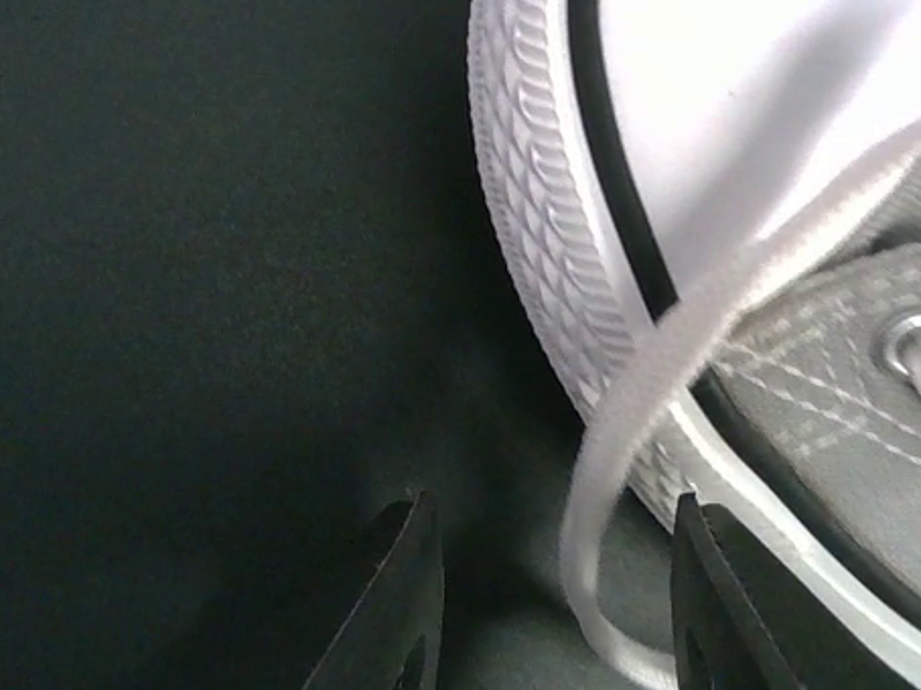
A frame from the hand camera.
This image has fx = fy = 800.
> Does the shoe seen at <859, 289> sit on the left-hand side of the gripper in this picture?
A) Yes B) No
B
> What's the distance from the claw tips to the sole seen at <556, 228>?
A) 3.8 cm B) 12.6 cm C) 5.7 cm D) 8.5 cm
A
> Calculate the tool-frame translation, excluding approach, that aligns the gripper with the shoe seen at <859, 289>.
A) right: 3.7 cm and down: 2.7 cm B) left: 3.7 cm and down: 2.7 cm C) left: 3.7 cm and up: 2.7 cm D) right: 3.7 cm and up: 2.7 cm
D
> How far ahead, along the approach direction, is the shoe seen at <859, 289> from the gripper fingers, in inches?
0.6 in
